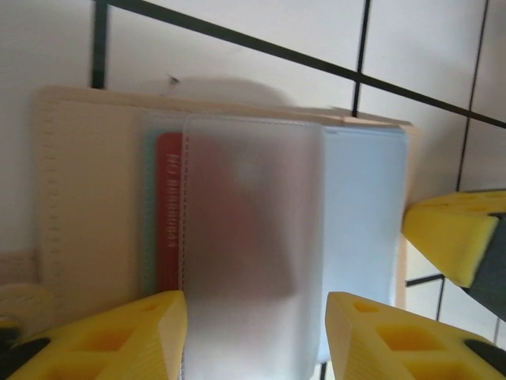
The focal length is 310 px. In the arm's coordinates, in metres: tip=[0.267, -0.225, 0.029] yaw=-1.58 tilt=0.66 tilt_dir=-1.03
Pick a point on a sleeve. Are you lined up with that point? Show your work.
Sleeve: pixel (253, 237)
Going straight down, the gripper lands at: (243, 296)
Error right in the picture ≈ 0.003 m
Error up in the picture ≈ 0.019 m
Picture right, in the arm's axes = (cos(yaw), sin(yaw)) = (cos(-1.58), sin(-1.58)) = (-0.009, -1.000)
Picture up, in the arm's axes = (-sin(yaw), cos(yaw)) = (1.000, -0.009)
Move = error right × picture right + error up × picture up = 0.003 × (-0.009, -1.000) + 0.019 × (1.000, -0.009) = (0.019, -0.003) m
Goal = tip + move = (0.267, -0.225) + (0.019, -0.003) = (0.286, -0.228) m
Length of the move = √(0.019² + (-0.003)²) = 0.019 m
Lined up (within 0.02 m)? 0.019 < 0.02, so yes
